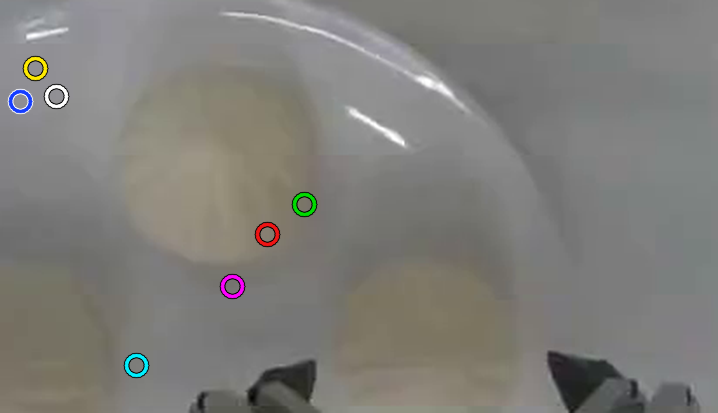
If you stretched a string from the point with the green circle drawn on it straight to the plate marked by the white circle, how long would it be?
It comes to 110 mm.
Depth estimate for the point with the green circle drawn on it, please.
Its depth is about 263 mm.
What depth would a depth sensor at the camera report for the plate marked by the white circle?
Depth: 245 mm.
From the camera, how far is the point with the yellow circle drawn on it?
I'd estimate 242 mm.
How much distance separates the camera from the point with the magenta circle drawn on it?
It's 256 mm away.
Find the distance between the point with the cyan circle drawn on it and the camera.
It's about 247 mm away.
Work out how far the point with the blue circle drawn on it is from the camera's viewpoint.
It's about 242 mm away.
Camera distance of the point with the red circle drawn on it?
I'd estimate 260 mm.
